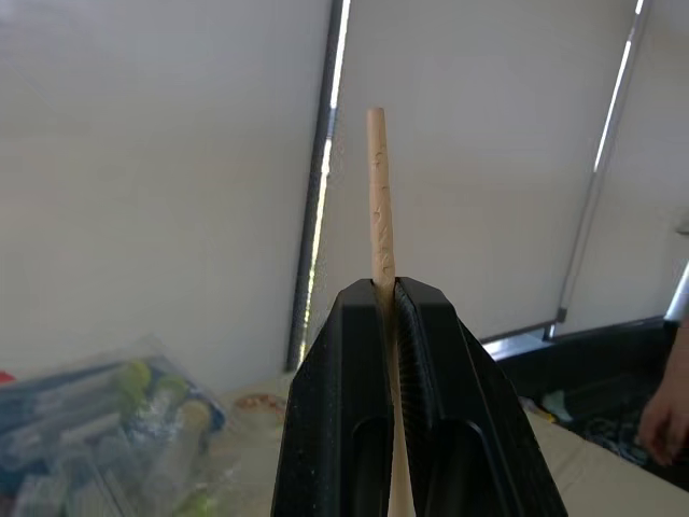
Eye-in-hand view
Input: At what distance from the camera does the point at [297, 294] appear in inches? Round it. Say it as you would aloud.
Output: thirty-seven inches
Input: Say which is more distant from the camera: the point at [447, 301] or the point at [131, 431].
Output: the point at [131, 431]
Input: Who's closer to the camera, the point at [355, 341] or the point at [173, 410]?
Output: the point at [355, 341]
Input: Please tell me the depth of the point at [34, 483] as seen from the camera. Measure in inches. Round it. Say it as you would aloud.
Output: twelve inches
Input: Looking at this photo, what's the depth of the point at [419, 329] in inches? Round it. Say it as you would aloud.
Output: three inches
